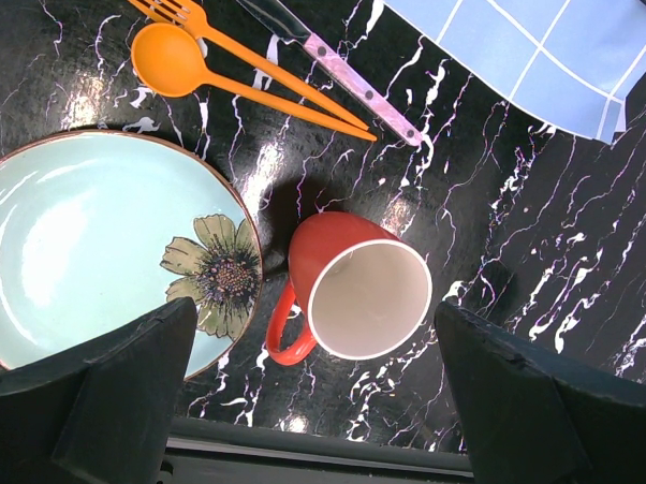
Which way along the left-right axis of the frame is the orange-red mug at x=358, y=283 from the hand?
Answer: right
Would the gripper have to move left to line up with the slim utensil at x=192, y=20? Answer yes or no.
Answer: yes
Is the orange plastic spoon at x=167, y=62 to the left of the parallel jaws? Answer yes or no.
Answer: yes
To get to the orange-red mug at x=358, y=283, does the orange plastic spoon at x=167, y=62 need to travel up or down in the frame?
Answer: down
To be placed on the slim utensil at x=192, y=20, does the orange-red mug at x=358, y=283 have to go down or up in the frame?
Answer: up
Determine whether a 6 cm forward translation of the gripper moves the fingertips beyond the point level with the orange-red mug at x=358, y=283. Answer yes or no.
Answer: no
